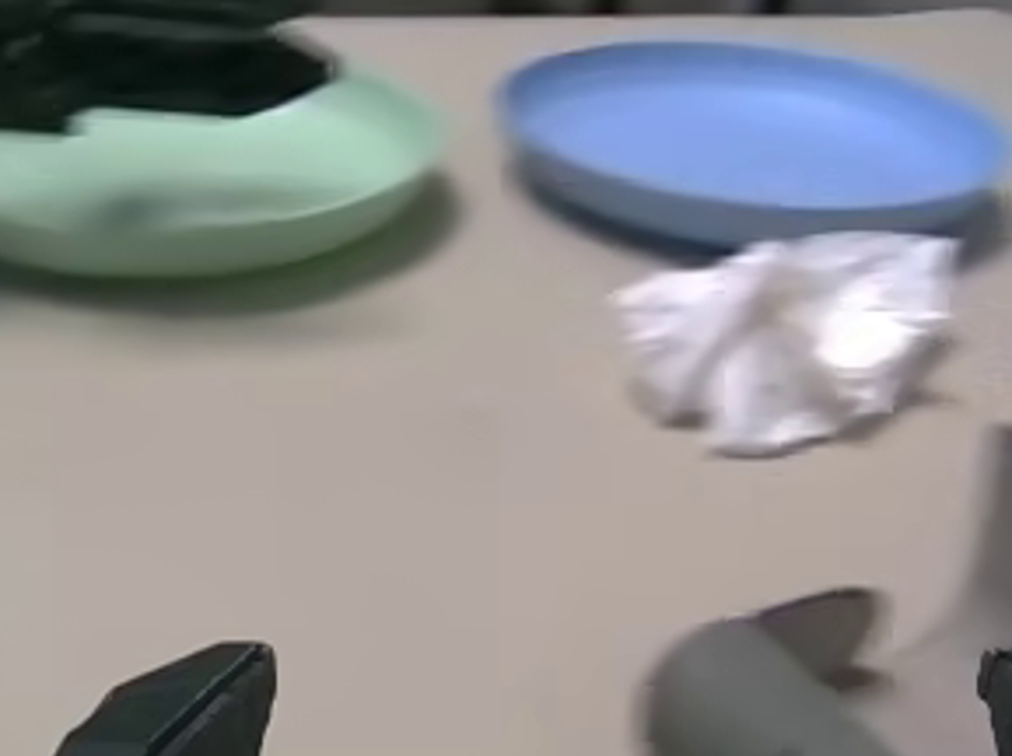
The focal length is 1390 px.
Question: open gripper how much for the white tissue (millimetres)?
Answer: 53 mm

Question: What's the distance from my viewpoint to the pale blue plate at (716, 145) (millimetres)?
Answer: 540 mm

